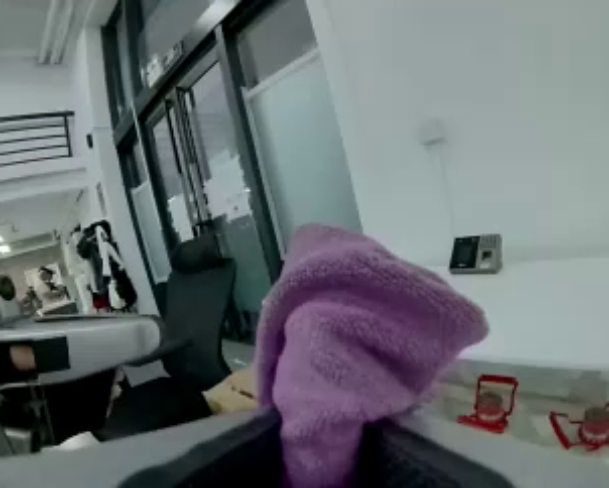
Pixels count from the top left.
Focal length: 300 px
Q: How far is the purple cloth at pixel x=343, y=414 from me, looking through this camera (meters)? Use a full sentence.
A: The image puts the purple cloth at pixel x=343, y=414 at a depth of 0.08 m.
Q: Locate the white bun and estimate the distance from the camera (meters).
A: This photo doesn't show any white bun.
